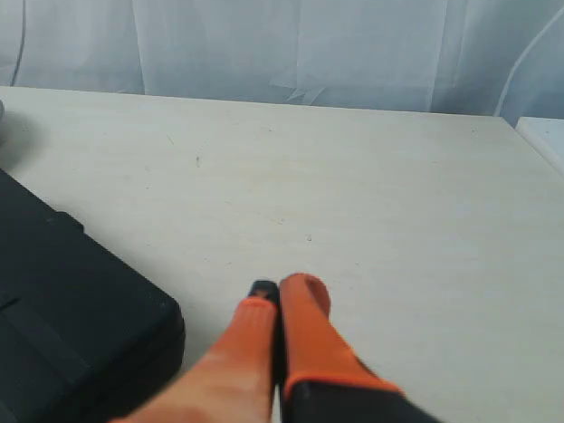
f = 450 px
point <551, 147>/point <339, 350> farther from lens	Point <551, 147>
more distant of point <248, 47> / point <159, 283>	Point <248, 47>
closer one (point <531, 33>, point <53, 158>)	Point <53, 158>
depth at point <498, 65>	27.5 in
estimated 3D distance, point <339, 350> to point <551, 147>	24.7 in
